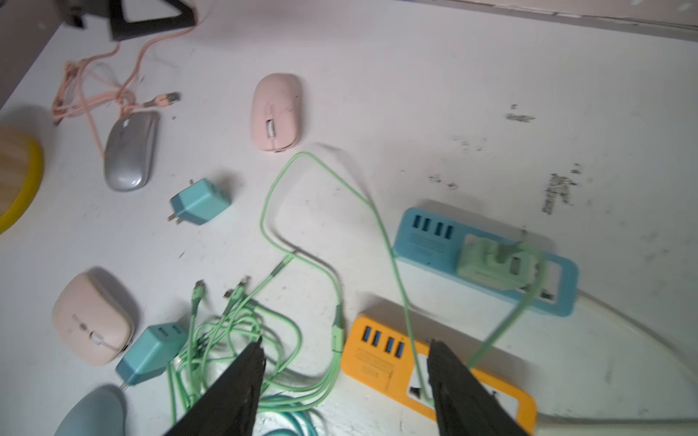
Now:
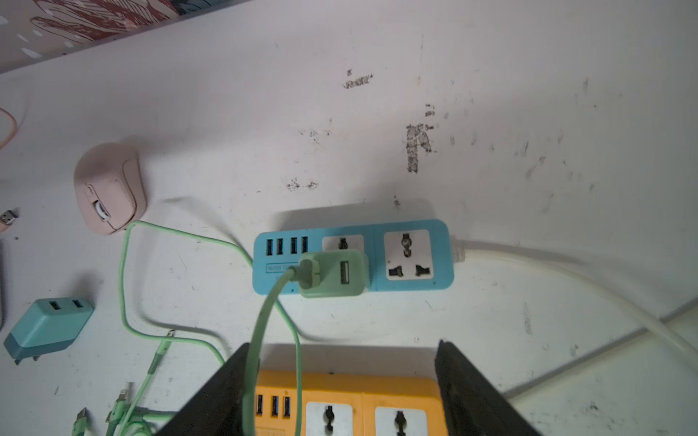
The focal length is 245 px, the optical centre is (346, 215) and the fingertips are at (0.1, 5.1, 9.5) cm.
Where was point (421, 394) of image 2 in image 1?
[518, 388]
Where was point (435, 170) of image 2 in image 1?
[567, 220]
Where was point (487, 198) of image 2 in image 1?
[606, 262]
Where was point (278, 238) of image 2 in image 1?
[426, 217]
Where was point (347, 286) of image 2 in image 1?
[515, 276]
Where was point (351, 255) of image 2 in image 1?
[524, 256]
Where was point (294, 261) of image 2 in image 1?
[436, 241]
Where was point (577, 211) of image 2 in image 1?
[683, 306]
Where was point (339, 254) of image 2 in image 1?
[513, 254]
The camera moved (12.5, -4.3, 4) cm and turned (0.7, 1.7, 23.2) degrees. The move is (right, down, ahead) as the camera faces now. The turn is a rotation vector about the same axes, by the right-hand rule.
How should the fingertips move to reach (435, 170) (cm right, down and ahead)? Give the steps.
In image 1: (567, 220)
Lens distortion: small
Without the rotation = (567, 220) rotated by (-0.7, -1.7, -23.2) degrees = (539, 139)
Disparity in x = 539 − 435 = 104 px
Pixels from centre = 539 − 346 = 193 px
Depth = (focal length × move right − pixels from centre × move ahead) ÷ disparity = (245 × 12.5 − 193 × 4) ÷ 104 = (3062.5 − 772) ÷ 104 = 2290.5 ÷ 104 = 22.0 cm
Right of the camera ≈ 8.0 cm
Down from the camera ≈ -3.7 cm
From the fingertips = (right, down, depth) − fingertips = (8.0, -3.7, 22.0) − (0.1, 5.1, 9.5) = (7.9, -8.8, 12.5) cm
Between the fingers? no
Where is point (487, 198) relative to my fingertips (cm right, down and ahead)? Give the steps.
In image 1: (606, 262)
Lens distortion: small
Without the rotation = (606, 262) rotated by (-0.7, -1.7, -23.2) degrees = (589, 162)
Disparity in x = 589 − 487 = 102 px
Pixels from centre = 589 − 346 = 243 px
Depth = (focal length × move right − pixels from centre × move ahead) ÷ disparity = (245 × 12.5 − 243 × 4) ÷ 102 = (3062.5 − 972) ÷ 102 = 2090.5 ÷ 102 = 20.5 cm
Right of the camera ≈ 11.7 cm
Down from the camera ≈ -1.3 cm
From the fingertips = (right, down, depth) − fingertips = (11.7, -1.3, 20.5) − (0.1, 5.1, 9.5) = (11.6, -6.4, 11.0) cm
Between the fingers? no
